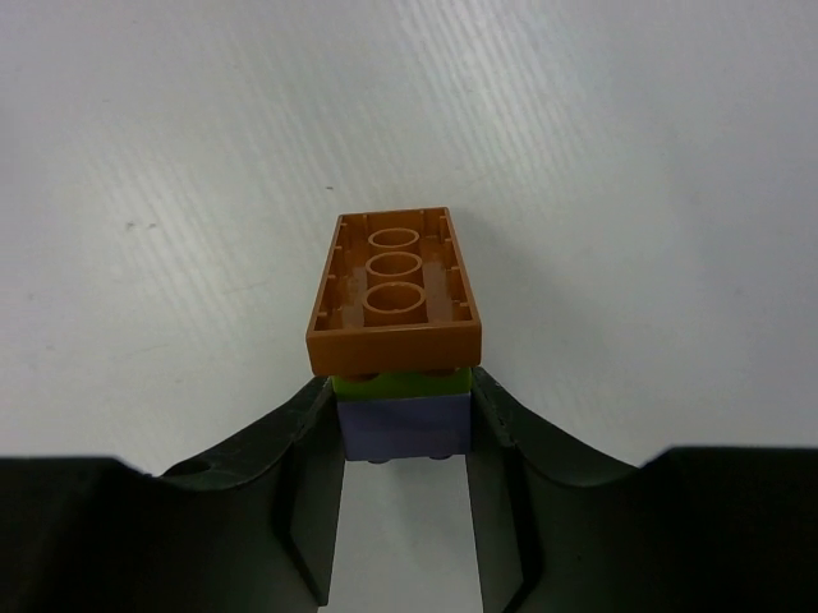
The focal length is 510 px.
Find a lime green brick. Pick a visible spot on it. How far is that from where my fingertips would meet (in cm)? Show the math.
Where the fingertips would meet: at (404, 375), depth ≈ 14.9 cm
Lime green brick: at (390, 383), depth ≈ 11.0 cm
Forward = object depth - fingertip depth = 11.0 - 14.9 = -3.9 cm
Right of the fingertips ≈ -0.3 cm
Down from the fingertips ≈ -0.3 cm
Total distance = √(forward² + right² + down²) = √((-3.9)² + (-0.3)² + (-0.3)²) = 3.9 cm
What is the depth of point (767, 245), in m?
0.148
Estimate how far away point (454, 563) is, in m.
0.166
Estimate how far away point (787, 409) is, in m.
0.152
